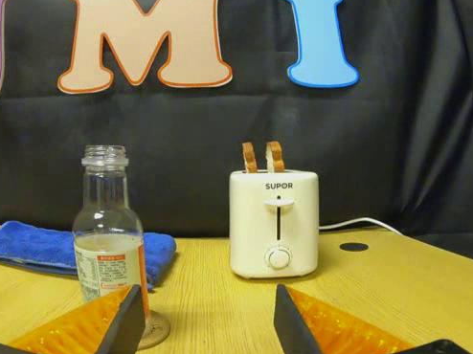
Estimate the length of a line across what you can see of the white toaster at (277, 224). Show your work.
Actual size ~ 12.0 cm
Endpoints: (230, 224), (318, 224)
Size in the image = 318 - 230 = 88 px
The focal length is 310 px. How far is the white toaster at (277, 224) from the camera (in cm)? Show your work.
Distance = focal length * actual size / size in the image = 310 * 12.0 / 88 = 42.3 cm
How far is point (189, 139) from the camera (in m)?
0.627
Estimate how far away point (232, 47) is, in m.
0.612
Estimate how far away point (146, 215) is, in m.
0.646
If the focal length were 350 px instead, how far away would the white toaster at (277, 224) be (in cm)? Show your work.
Distance = focal length * actual size / size in the image = 350 * 12.0 / 88 = 47.7 cm
